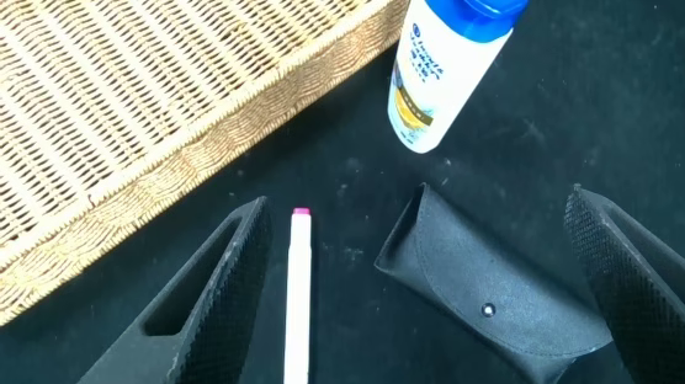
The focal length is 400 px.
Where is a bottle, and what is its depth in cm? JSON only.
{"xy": [456, 30], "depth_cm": 18.0}
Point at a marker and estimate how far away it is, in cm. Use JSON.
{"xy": [299, 254], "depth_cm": 28.7}
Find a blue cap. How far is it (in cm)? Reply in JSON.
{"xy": [481, 19], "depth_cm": 17.0}
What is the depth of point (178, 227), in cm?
29.0
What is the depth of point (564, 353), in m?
0.271
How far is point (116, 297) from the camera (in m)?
0.276
